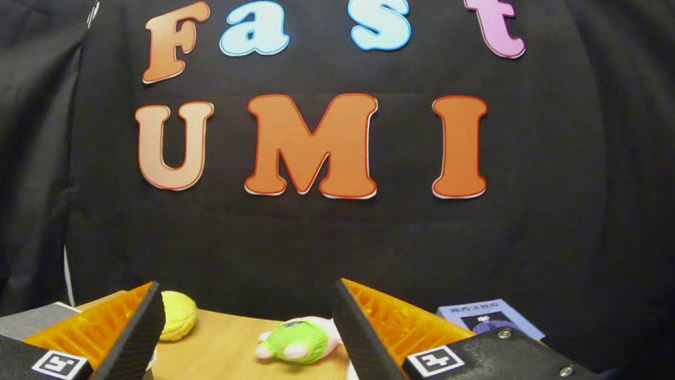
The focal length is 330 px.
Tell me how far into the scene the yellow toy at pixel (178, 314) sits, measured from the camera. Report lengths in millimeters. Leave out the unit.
594
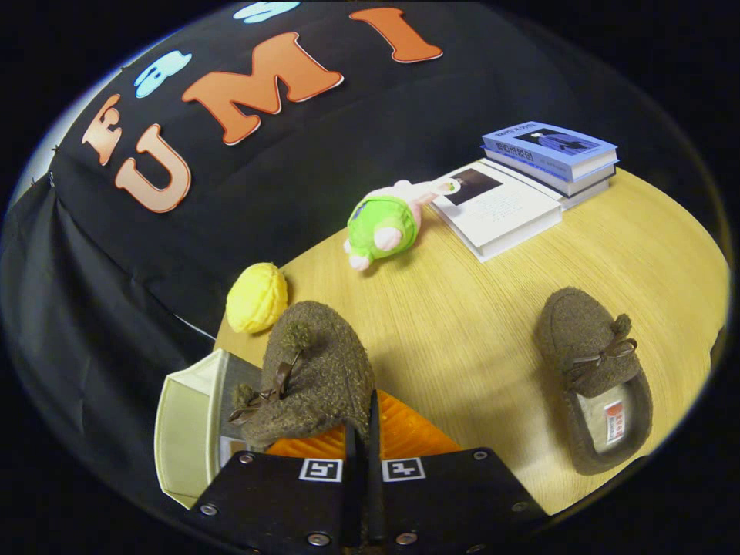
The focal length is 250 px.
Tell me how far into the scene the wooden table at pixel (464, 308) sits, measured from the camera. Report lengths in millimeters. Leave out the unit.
303
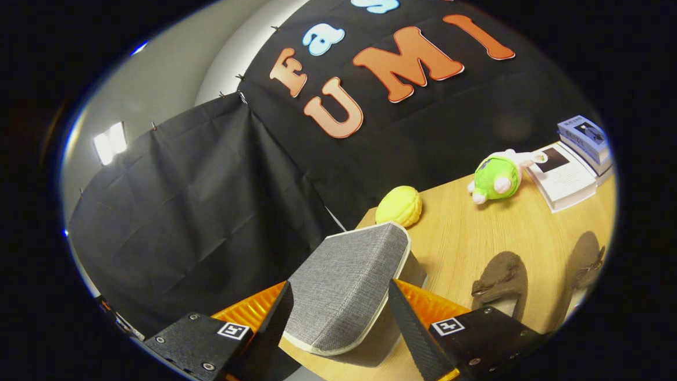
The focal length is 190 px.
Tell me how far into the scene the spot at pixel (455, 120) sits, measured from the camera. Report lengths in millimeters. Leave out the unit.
559
